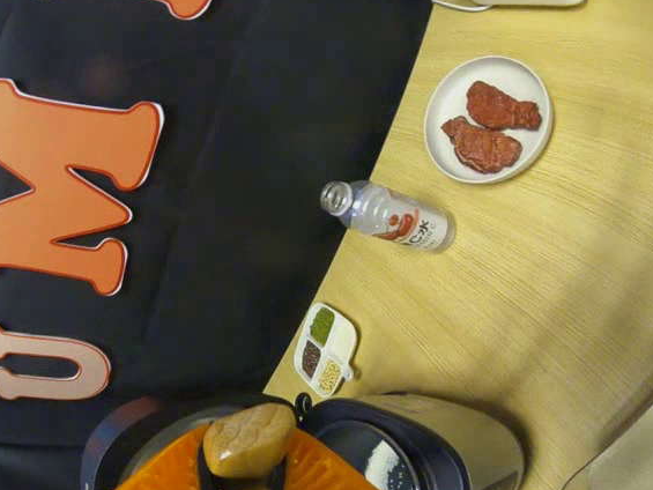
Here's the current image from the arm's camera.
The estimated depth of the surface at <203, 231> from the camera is 60.7 cm.
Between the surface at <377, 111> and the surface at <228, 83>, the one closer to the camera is the surface at <228, 83>.
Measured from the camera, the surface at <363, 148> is 66.2 cm away.
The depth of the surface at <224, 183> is 58.2 cm.
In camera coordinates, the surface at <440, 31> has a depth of 52.8 cm.
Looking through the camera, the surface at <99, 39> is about 38.3 cm away.
